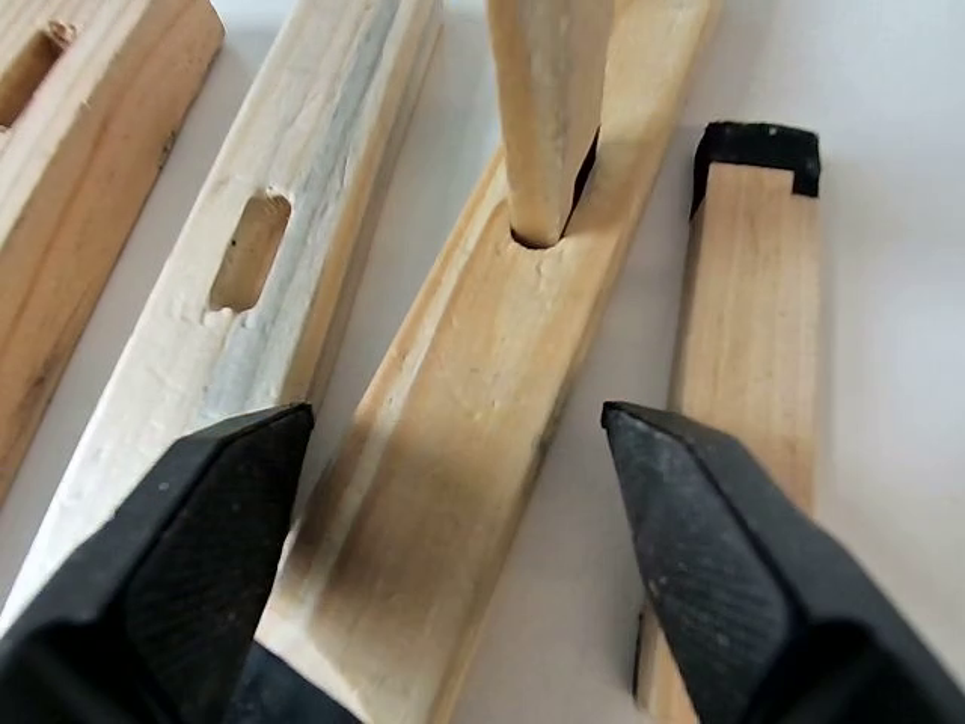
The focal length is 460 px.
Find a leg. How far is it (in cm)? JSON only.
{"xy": [490, 325], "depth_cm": 10.2}
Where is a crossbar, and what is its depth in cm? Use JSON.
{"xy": [545, 89], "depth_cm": 7.2}
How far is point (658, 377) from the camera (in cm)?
11.3
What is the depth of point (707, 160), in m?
0.120
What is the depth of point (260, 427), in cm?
7.8
